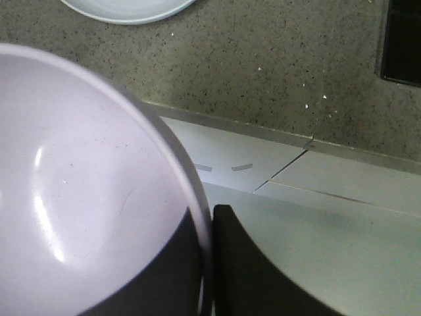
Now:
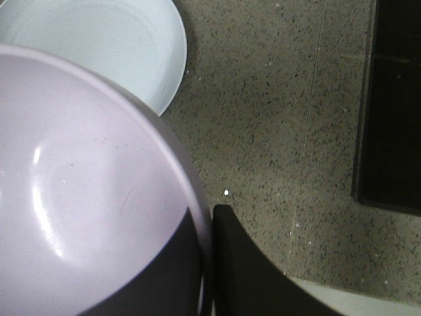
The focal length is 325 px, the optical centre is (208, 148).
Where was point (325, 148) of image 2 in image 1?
[352, 33]
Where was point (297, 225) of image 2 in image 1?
[325, 97]
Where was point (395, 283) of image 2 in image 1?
[413, 146]
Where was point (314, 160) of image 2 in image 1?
[341, 42]
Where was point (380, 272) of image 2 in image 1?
[400, 137]
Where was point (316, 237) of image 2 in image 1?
[341, 107]
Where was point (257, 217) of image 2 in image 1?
[288, 90]
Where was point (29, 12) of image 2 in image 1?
out of view
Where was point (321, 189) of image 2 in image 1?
[347, 67]
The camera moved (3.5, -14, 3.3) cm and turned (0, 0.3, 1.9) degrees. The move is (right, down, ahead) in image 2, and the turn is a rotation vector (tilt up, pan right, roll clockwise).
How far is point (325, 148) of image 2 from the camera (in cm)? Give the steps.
In image 1: (352, 33)
Lens distortion: small
Without the rotation = (352, 33) rotated by (0, -0.3, -1.9) degrees = (346, 29)
Parallax in y = 29 - 148 = -119 px
Pixels from centre = 29 - 148 = -119 px
Depth = (focal length * move down - pixels from centre * move ahead) / parallax = (325 * (-14) - (-119) * 3.3) / (-119) = (-4550 - (-392.7)) / (-119) = -4157.3 / (-119) = 34.9 cm
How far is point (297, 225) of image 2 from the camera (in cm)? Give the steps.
In image 1: (325, 97)
Lens distortion: small
Without the rotation = (325, 97) rotated by (0, -0.3, -1.9) degrees = (321, 93)
Parallax in y = 93 - 225 = -132 px
Pixels from centre = 93 - 148 = -55 px
Depth = (focal length * move down - pixels from centre * move ahead) / parallax = (325 * (-14) - (-55) * 3.3) / (-132) = (-4550 - (-181.5)) / (-132) = -4368.5 / (-132) = 33.1 cm
